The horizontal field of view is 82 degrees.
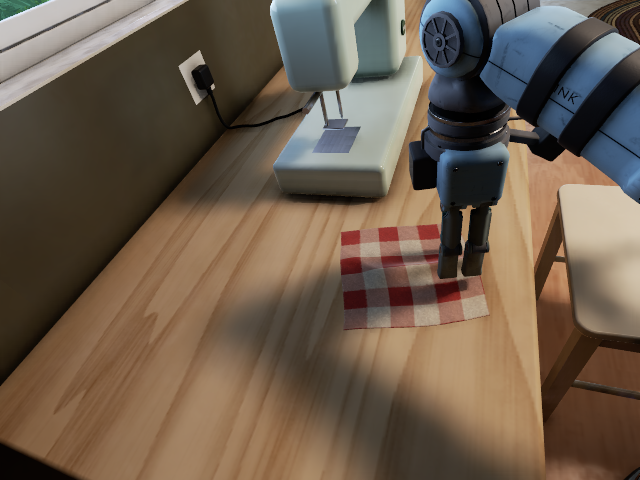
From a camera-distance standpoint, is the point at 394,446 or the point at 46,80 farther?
the point at 46,80

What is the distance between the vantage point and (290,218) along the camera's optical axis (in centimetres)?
57.1

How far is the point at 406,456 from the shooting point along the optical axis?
318mm

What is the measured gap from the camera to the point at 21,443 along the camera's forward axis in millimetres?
400

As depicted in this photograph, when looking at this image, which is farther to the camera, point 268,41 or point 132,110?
point 268,41

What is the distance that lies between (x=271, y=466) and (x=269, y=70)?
947 mm

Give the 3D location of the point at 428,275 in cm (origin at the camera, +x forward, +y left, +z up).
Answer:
(44.1, -12.9, -4.2)

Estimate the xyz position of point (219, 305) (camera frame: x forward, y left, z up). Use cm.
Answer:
(47.8, 13.0, -8.5)

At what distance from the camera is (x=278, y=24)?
45.1 cm

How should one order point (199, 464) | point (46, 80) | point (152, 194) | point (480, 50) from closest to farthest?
point (480, 50)
point (199, 464)
point (46, 80)
point (152, 194)

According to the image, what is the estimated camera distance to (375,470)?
0.315 m

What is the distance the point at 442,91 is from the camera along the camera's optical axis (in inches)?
11.05

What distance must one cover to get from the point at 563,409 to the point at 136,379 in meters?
1.061

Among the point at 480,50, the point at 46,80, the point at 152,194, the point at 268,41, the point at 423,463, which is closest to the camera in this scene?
the point at 480,50

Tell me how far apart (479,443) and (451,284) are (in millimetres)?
167

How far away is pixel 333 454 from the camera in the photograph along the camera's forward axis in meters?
0.330

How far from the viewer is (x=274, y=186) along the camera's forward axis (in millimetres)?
639

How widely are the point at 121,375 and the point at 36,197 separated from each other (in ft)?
0.871

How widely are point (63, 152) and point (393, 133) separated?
1.568 feet

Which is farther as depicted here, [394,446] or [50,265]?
[50,265]

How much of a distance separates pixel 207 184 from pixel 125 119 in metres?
0.166

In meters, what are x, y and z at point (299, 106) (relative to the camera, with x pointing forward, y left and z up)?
(0.839, 0.046, 0.302)

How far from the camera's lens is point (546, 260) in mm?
1075
